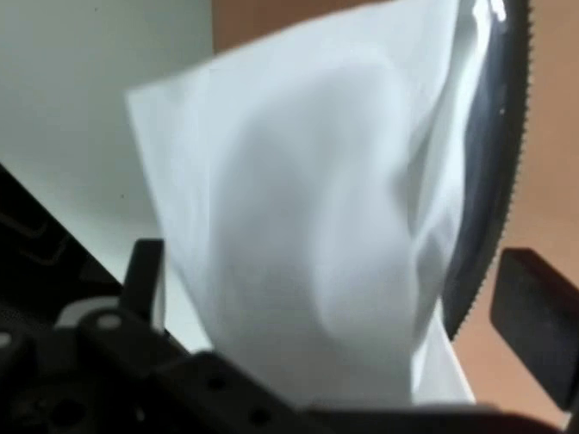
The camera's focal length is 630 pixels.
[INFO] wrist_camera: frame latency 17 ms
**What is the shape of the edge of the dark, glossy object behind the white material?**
The edge is curved, like an arc.

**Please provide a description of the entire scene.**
A sheet of thin white material, resembling a tissue or cloth, occupies the centre of the view, with black gripper parts visible along the lower edge and at the right. Behind it is a dark, glossy object with a curved, beaded-looking edge. The background is divided between a pale surface on the left and a brownish-orange surface on the right.

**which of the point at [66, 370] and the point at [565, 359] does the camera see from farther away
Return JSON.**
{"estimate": "point at [565, 359]"}

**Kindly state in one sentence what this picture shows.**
The picture shows a close view of a white, tissue-like sheet between black gripper parts, in front of a dark object with a curved edge.

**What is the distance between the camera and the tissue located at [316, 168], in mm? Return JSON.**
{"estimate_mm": 125}

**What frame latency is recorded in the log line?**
17 ms

